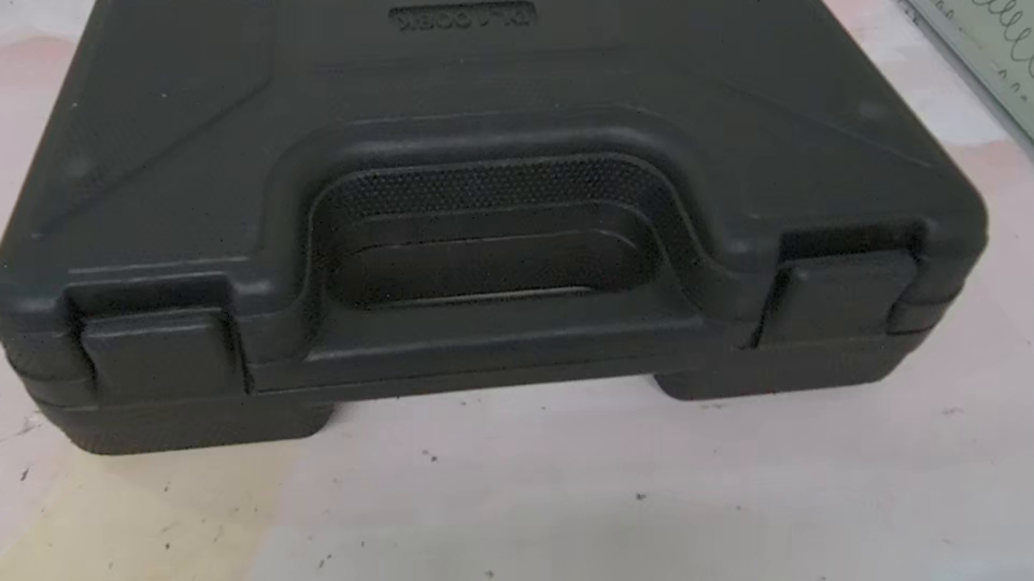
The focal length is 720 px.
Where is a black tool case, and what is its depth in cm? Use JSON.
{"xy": [486, 133], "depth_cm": 18.5}
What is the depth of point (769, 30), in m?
0.21
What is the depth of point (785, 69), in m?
0.20
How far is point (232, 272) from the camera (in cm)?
15.6
